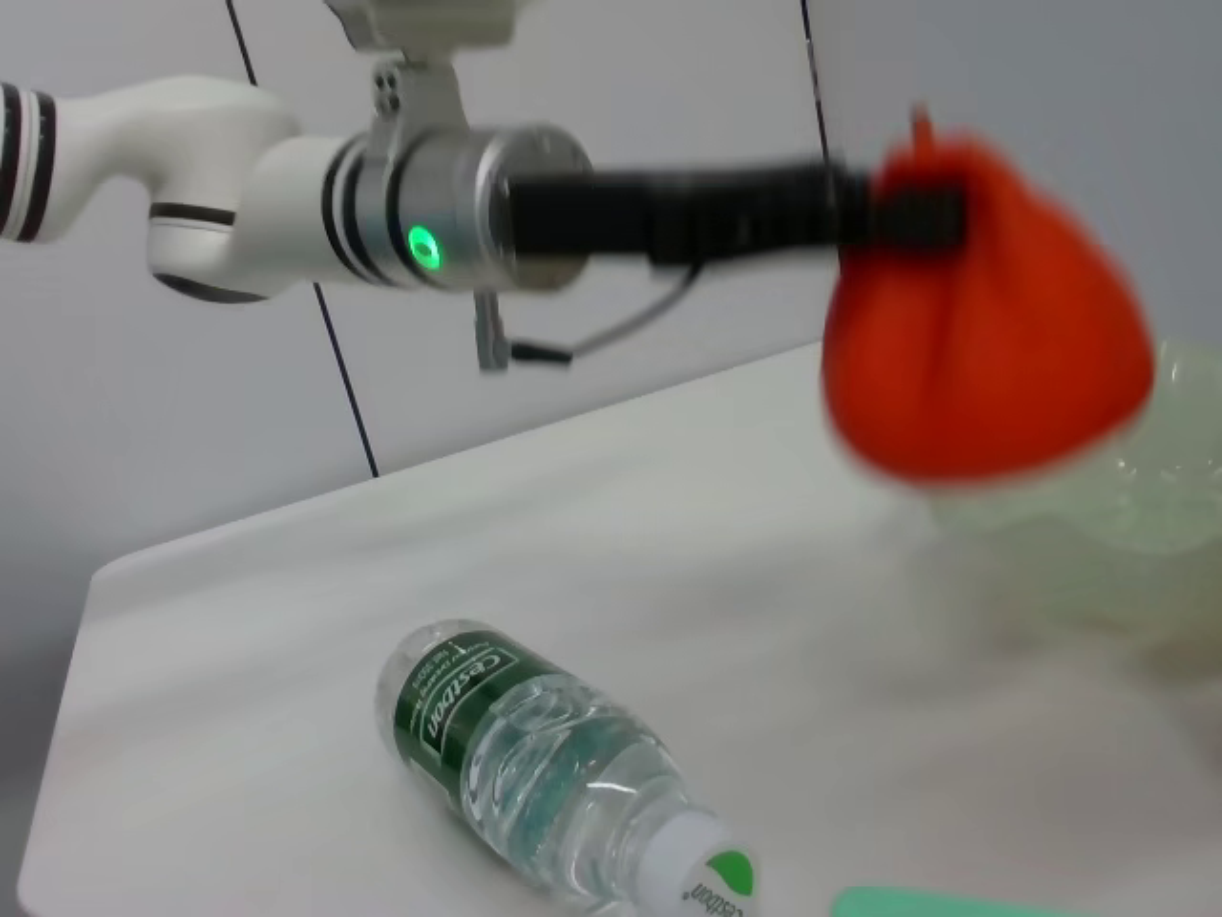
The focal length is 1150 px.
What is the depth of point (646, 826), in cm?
32.6
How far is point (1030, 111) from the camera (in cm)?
69.5
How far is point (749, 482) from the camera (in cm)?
68.8
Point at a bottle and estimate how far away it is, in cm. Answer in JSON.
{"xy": [562, 782], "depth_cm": 34.9}
